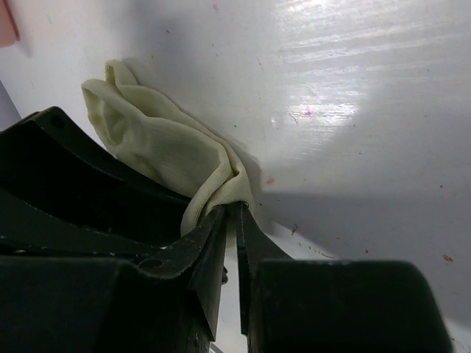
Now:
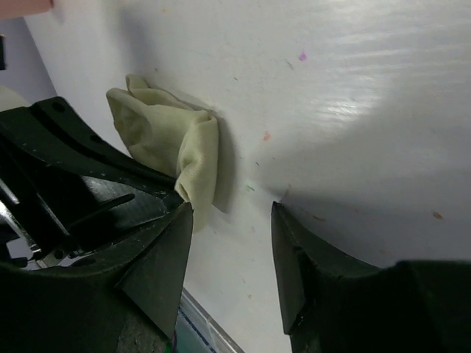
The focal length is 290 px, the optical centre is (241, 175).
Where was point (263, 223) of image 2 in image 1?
hidden
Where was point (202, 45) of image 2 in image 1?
[197, 92]
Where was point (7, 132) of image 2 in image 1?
out of view
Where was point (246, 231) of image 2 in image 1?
hidden
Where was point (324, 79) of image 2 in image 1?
[330, 134]
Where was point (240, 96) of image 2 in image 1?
[240, 142]
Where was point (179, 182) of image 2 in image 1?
moved
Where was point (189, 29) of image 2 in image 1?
[182, 77]
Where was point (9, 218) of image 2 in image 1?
out of view
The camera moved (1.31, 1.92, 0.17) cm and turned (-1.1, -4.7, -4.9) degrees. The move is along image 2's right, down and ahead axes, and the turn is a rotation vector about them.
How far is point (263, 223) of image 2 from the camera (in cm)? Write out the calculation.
In image 1: hidden, so can't triangulate
Depth by eye ≈ 16.6 cm
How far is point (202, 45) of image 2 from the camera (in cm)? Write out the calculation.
In image 1: (197, 92)
Lens distortion: small
Without the rotation = (197, 92) rotated by (1.1, 4.7, 4.9) degrees = (228, 84)
Shift in y = 84 - 45 = 39 px
Pixels from centre = 84 - 175 = -91 px
Depth = (focal length · move down - pixels from centre · move ahead) / shift = (290 · 1.92 - (-91) · 0.17) / 39 = (556.8 - (-15.47)) / 39 = 572.27 / 39 = 14.7 cm
